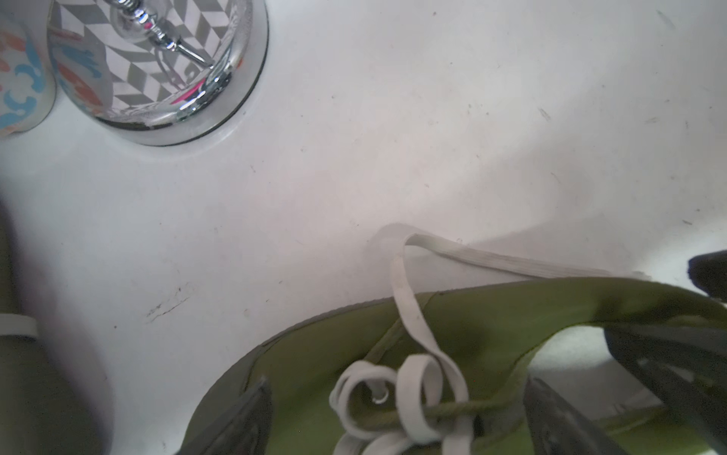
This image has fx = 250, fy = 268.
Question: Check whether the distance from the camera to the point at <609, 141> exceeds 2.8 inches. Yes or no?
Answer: yes

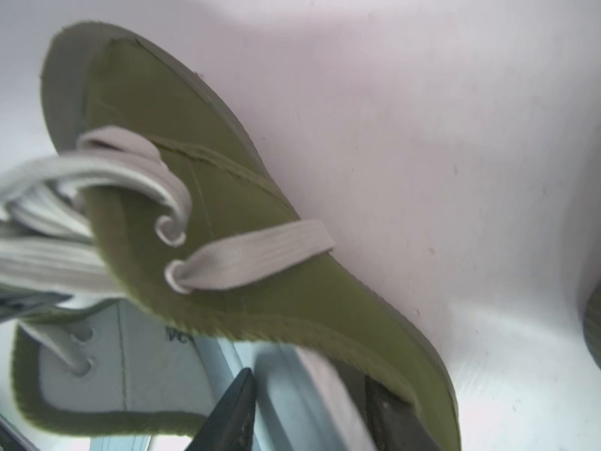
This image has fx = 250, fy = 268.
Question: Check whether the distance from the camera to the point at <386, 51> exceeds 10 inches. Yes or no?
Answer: no

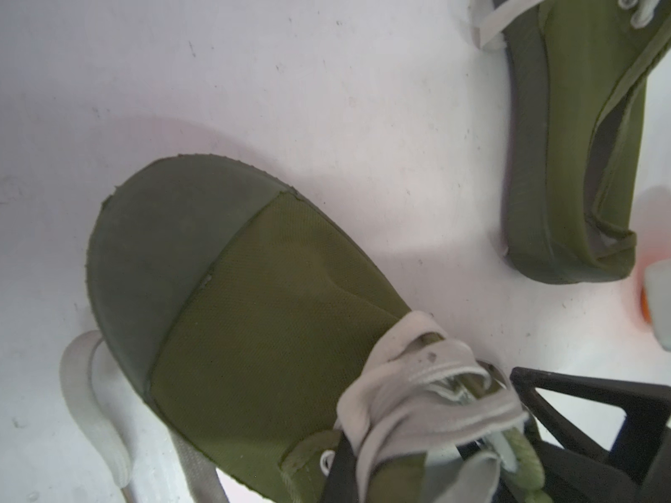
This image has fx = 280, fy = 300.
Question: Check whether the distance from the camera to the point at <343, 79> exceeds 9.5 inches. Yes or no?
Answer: no

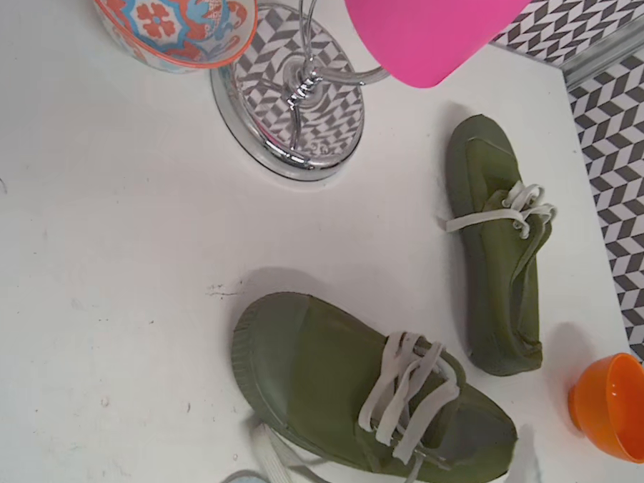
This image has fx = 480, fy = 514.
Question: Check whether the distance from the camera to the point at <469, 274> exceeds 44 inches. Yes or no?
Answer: no

